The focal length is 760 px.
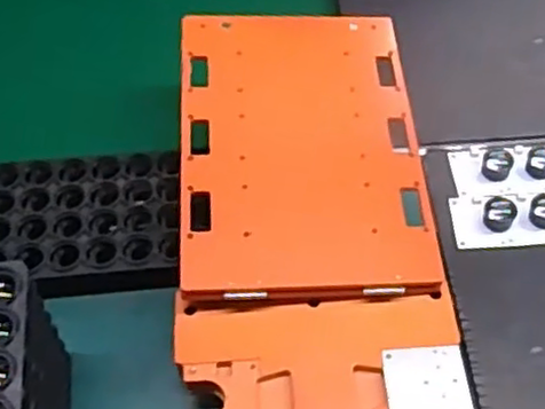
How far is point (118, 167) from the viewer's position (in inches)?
21.54

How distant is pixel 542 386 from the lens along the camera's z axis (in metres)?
0.46

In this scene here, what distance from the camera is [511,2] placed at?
0.68 metres

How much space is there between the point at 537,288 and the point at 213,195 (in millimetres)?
225

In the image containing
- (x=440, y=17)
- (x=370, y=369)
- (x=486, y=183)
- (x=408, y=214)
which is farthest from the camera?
(x=440, y=17)

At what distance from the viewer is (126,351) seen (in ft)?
1.58

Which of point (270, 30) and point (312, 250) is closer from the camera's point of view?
point (312, 250)

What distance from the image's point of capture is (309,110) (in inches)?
20.82

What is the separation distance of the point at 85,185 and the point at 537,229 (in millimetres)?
319

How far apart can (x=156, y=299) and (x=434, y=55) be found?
321 millimetres

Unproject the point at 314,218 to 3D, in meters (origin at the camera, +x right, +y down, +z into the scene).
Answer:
(0.027, 0.009, 0.481)

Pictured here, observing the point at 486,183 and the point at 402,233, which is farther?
the point at 486,183

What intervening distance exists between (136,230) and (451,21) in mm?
343

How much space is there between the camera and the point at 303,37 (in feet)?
1.87

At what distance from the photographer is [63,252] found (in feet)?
1.66

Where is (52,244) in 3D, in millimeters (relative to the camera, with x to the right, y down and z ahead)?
(-145, 27, 509)

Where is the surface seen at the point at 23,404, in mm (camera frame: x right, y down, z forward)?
(-117, 94, 361)

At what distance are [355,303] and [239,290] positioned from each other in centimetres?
7.2

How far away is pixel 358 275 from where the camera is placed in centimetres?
46.1

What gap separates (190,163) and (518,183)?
0.787ft

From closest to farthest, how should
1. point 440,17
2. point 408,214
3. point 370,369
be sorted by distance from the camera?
point 370,369, point 408,214, point 440,17

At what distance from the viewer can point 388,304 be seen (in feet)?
1.52
